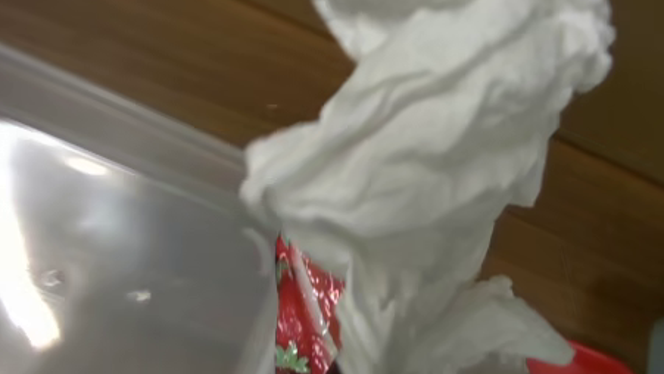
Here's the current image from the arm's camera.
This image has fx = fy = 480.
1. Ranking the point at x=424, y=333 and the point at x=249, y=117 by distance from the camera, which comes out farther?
the point at x=249, y=117
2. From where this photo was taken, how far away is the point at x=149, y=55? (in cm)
40.1 centimetres
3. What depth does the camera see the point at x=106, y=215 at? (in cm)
33.9 centimetres
